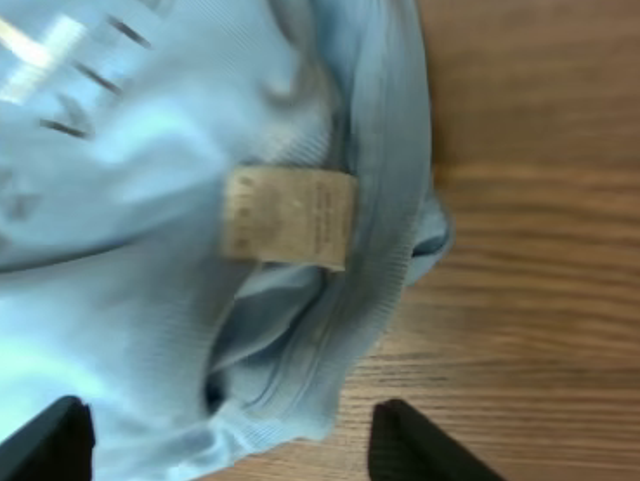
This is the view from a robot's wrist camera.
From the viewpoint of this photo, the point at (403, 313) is 21.5 cm away.
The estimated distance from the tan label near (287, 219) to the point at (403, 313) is 7.8 cm.
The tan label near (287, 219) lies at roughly 15.6 cm from the camera.
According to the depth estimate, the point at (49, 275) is 14.3 cm from the camera.
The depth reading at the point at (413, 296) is 21.2 cm.
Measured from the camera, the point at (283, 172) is 15.4 cm away.
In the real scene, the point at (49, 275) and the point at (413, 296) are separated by 12.7 cm, point to point.
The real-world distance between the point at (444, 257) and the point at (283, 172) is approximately 7.7 cm.
